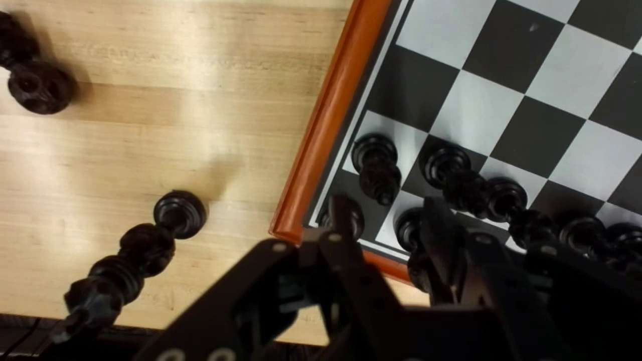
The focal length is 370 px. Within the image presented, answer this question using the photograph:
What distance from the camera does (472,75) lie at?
20.6 centimetres

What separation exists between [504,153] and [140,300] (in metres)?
0.295

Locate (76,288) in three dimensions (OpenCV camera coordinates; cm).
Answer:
(-11.5, 5.0, 17.3)

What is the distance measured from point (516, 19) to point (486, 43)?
0.72 inches

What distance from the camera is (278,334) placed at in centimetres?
11.3

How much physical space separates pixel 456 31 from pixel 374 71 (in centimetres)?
4.8

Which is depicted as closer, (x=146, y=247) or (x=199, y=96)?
(x=146, y=247)

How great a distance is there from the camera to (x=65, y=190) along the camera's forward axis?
0.897 ft

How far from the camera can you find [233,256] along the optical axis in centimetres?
28.2

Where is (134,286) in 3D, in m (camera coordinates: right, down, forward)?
(-0.097, 0.055, 0.191)

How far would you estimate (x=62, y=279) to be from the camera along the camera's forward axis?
30.3 centimetres

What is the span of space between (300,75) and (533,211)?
0.500 ft

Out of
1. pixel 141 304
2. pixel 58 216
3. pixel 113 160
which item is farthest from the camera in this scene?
pixel 141 304

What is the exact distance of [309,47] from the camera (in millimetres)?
225

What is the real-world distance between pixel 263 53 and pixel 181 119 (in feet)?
0.234

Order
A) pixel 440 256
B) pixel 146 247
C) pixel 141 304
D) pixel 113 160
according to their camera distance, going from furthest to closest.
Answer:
pixel 141 304 → pixel 113 160 → pixel 146 247 → pixel 440 256

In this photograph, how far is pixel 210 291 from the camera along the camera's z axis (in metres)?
0.097

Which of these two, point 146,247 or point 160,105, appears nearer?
point 146,247

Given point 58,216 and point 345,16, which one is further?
point 58,216

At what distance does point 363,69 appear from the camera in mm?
209

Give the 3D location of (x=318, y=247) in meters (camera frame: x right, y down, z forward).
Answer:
(-0.001, 0.022, 0.121)

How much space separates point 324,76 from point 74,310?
0.180m

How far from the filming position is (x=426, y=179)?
0.222m
